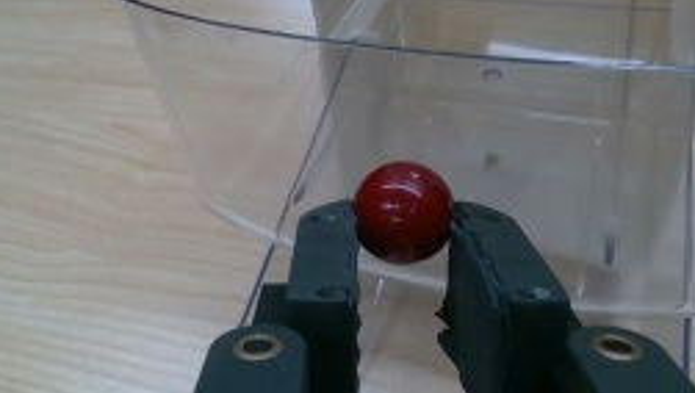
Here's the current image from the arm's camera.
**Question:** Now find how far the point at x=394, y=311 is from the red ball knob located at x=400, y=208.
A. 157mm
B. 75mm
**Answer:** A.

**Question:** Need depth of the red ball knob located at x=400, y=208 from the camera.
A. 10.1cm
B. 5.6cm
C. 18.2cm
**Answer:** A.

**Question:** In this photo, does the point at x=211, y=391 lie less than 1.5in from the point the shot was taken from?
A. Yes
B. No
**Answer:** B.

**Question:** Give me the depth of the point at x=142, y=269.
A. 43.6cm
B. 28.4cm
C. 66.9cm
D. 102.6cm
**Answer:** B.

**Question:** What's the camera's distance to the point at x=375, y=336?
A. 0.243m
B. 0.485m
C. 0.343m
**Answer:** A.

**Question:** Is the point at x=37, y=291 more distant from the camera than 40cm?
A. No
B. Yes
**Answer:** A.

